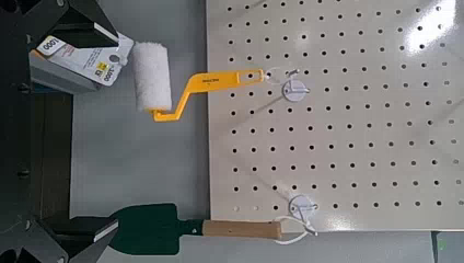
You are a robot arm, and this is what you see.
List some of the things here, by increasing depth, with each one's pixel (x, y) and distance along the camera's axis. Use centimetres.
- white package: [103, 66], 26.7 cm
- yellow paint roller: [150, 60], 27.6 cm
- white pegboard: [359, 113], 35.3 cm

